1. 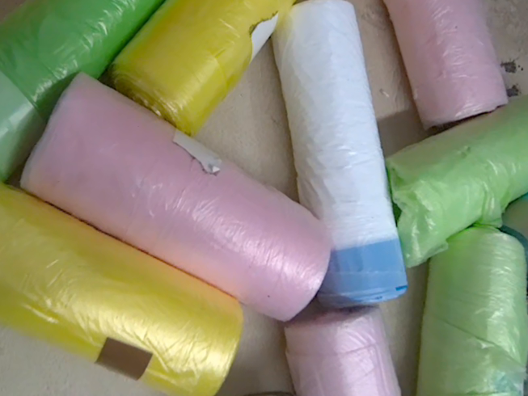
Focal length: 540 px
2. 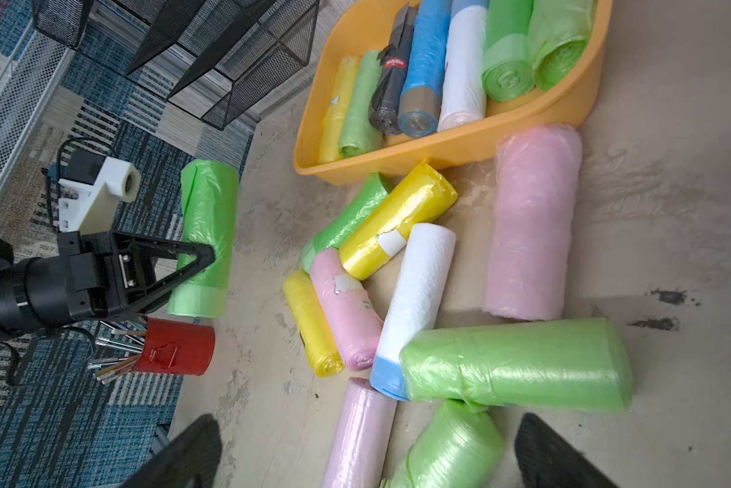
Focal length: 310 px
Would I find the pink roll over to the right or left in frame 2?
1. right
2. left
1

